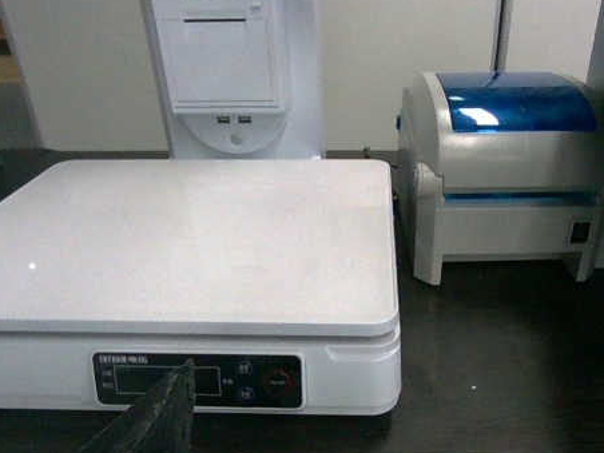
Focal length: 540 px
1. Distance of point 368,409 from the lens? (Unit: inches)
The camera is 13.6 inches from point 368,409.
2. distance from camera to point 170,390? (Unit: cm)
It's roughly 9.3 centimetres from the lens.
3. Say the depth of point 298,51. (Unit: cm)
Around 59.2 centimetres.
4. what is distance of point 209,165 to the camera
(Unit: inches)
22.9 inches.
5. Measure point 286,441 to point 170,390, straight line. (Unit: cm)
Around 28.5 centimetres, point to point.
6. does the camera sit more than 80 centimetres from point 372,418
no
